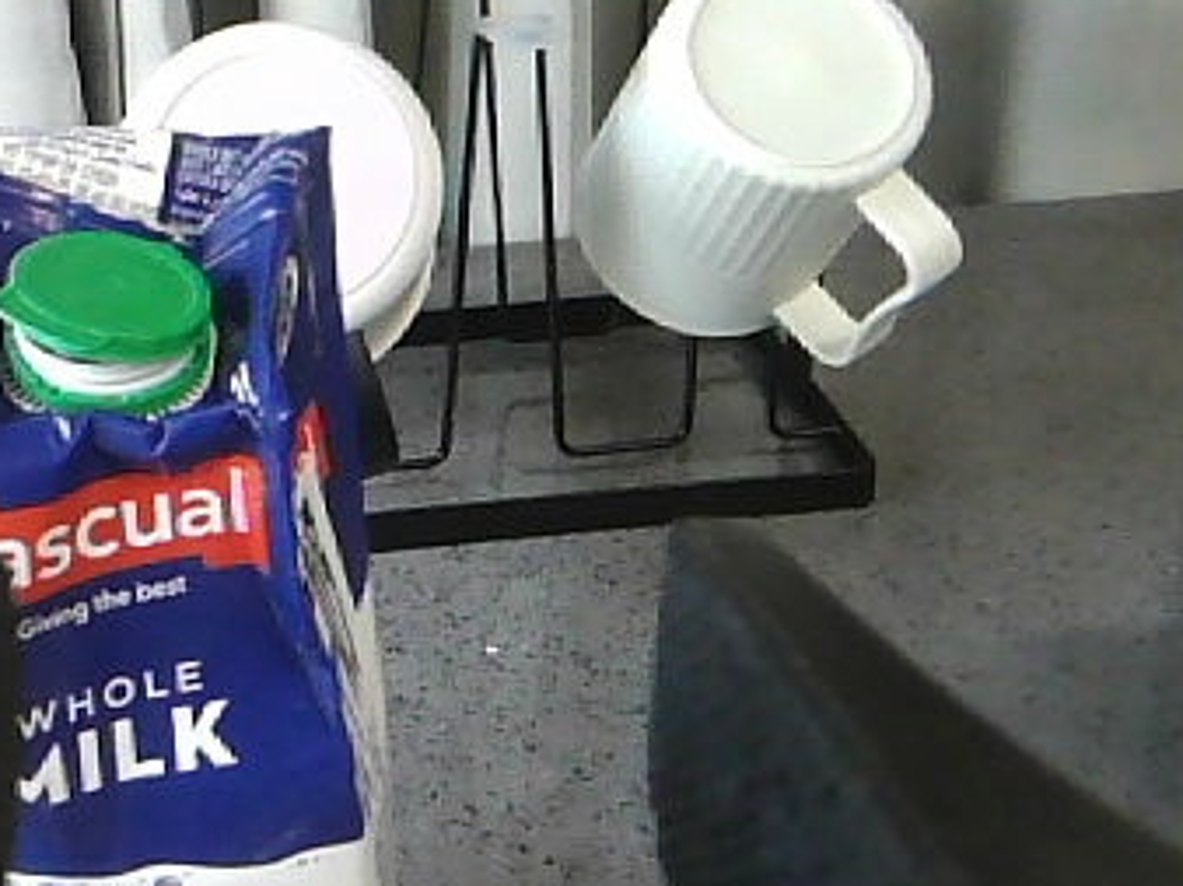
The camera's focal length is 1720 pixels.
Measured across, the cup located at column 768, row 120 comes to 0.098 m.
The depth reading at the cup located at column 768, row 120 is 0.448 m.
